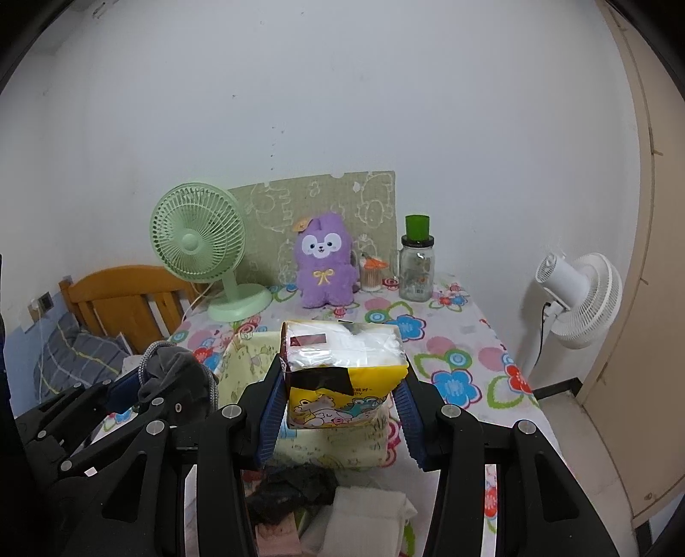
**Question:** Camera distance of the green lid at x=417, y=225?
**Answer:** 0.510 meters

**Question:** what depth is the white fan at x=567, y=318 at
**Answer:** 0.525 meters

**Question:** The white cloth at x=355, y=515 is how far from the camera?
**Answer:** 0.181 meters

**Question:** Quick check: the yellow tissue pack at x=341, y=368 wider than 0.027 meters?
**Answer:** yes

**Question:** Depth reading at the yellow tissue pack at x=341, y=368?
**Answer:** 0.090 meters

